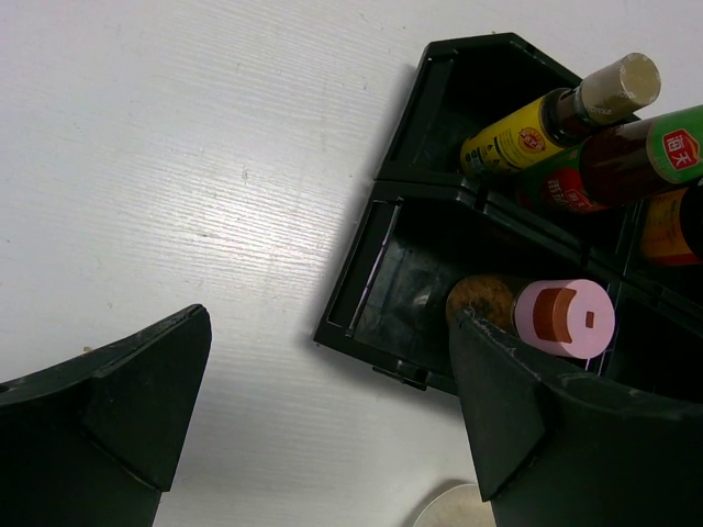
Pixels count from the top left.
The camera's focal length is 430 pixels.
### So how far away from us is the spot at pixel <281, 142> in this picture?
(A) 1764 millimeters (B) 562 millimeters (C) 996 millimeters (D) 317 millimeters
D

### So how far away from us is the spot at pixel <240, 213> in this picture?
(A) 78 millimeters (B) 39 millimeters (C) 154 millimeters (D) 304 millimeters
D

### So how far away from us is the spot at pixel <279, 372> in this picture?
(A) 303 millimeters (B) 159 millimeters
A

